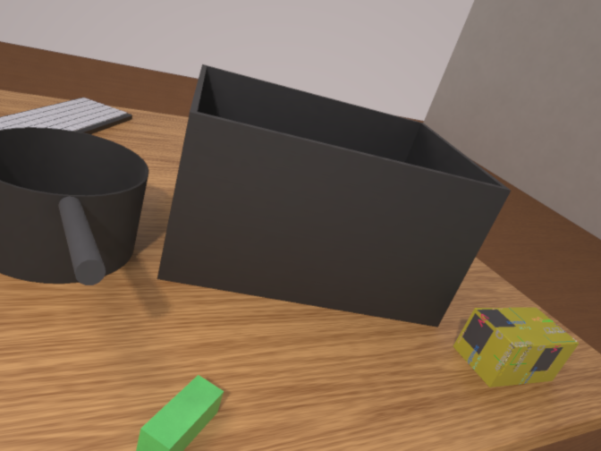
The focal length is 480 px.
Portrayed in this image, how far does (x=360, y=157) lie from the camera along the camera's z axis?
1.830ft

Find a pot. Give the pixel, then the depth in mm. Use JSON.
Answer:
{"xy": [33, 219], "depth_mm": 487}

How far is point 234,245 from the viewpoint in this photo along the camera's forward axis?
1.934ft

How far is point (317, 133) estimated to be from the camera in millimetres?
842

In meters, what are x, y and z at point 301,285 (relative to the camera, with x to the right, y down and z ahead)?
(0.001, 0.080, 0.632)

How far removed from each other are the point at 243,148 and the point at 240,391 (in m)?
0.259

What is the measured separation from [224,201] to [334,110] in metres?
0.348

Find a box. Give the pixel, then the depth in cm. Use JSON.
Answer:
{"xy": [513, 345], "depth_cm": 58.2}

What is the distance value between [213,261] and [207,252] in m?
0.015

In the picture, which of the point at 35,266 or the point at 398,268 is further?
the point at 398,268

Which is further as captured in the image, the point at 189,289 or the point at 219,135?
the point at 189,289

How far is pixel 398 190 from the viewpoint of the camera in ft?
1.917

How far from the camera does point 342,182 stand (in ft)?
1.868

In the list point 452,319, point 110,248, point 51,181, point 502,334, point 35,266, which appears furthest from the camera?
point 452,319

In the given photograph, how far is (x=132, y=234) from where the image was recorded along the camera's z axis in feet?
1.942

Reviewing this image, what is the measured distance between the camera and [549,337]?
0.624 m

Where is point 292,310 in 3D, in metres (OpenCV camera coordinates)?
(-0.010, 0.112, 0.626)

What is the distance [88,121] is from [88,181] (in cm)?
35.5

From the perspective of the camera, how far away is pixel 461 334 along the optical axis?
0.653 metres

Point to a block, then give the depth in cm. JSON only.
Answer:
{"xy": [181, 418], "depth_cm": 39.4}
